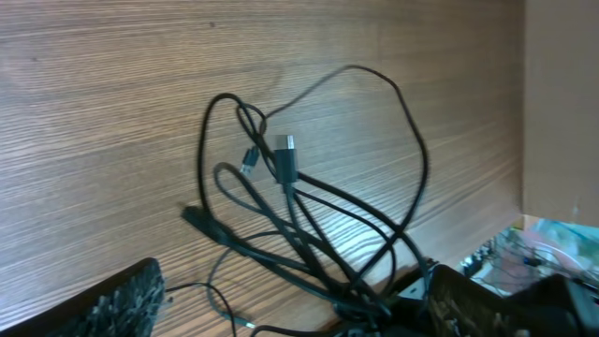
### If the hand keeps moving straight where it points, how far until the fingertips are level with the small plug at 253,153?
0.276 meters

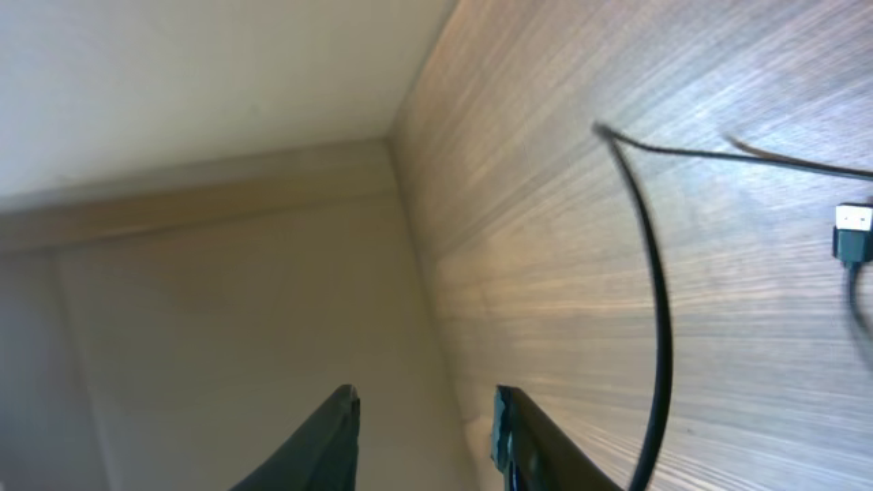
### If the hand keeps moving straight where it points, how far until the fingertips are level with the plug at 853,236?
0.130 meters

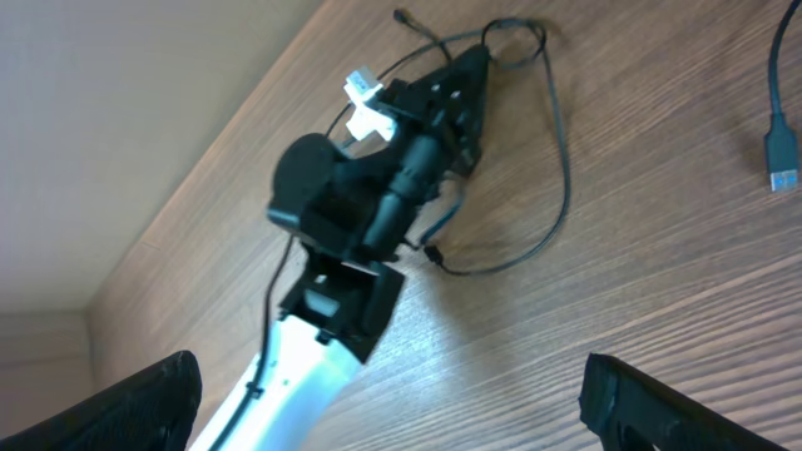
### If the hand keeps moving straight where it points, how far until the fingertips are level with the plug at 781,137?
0.180 meters

